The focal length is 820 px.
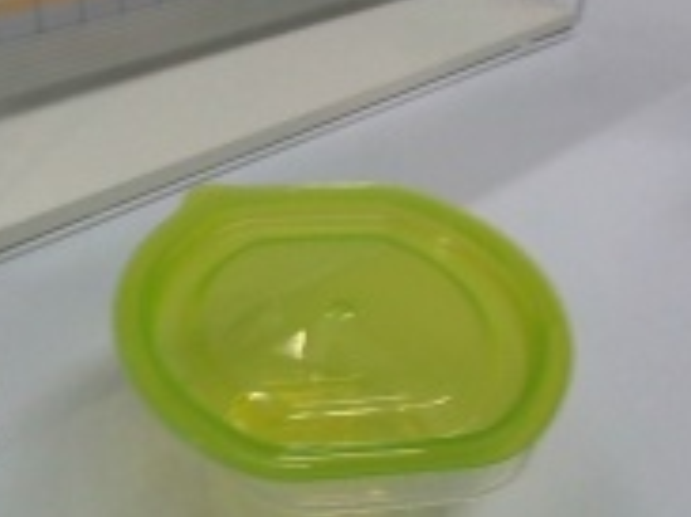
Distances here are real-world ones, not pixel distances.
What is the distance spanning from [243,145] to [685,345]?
19.2 cm

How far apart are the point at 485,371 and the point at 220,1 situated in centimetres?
35.4

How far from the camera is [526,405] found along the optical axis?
17.5cm

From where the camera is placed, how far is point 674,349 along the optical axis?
28.4cm

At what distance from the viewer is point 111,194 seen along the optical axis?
31.6 centimetres

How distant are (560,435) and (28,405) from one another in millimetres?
159

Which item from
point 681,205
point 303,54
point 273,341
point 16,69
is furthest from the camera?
point 303,54

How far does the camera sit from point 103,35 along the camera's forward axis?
42.9cm

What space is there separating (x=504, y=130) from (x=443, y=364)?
23.6 centimetres

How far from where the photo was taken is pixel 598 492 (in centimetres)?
23.3

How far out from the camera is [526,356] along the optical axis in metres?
0.190

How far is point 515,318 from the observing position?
199 mm

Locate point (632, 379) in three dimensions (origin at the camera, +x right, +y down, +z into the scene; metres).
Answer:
(0.092, 0.039, 0.271)

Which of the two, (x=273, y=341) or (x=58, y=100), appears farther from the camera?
(x=58, y=100)

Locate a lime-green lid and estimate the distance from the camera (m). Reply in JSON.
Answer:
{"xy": [341, 345], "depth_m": 0.199}

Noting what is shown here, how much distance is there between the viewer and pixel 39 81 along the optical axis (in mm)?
380

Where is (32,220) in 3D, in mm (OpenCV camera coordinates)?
(-115, -14, 295)

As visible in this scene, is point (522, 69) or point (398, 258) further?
point (522, 69)
